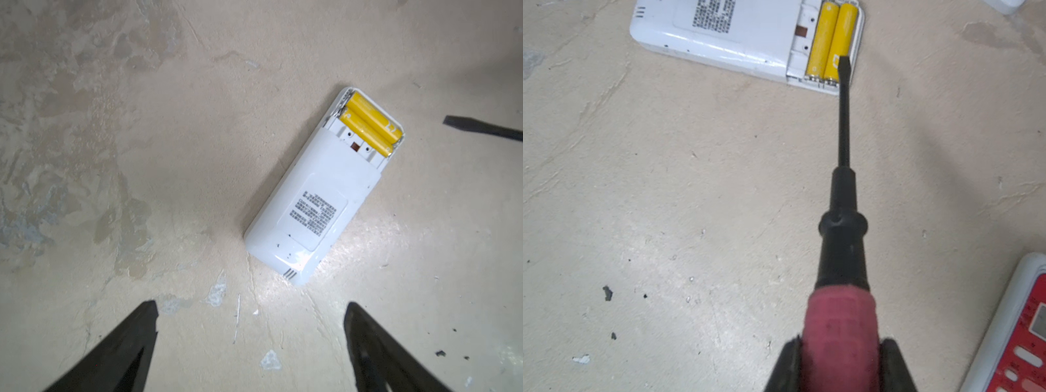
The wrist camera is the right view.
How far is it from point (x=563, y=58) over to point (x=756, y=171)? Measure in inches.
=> 5.4 in
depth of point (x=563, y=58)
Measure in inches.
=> 9.0 in
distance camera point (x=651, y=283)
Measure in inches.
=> 8.6 in
